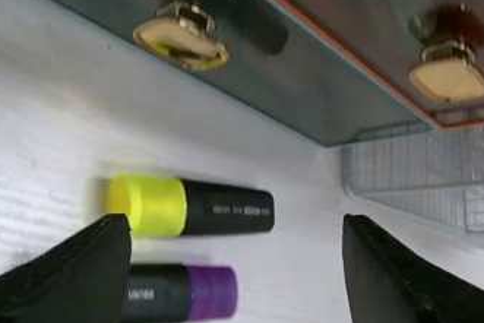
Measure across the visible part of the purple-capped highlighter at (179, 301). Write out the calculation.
Actual span ≈ 2.5 cm
Opposite edges: (179, 265), (179, 322)
Apparent span = 322 - 265 = 57 px
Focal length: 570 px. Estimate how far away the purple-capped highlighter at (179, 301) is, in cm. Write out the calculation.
Distance from the camera = focal length · actual span / apparent span = 570 · 2.5 / 57 = 25.0 cm
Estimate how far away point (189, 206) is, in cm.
25.8
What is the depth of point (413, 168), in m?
0.368
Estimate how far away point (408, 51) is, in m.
0.247
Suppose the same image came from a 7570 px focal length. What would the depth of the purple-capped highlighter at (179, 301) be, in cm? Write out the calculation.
Distance from the camera = focal length · actual span / apparent span = 7570 · 2.5 / 57 = 332.0 cm
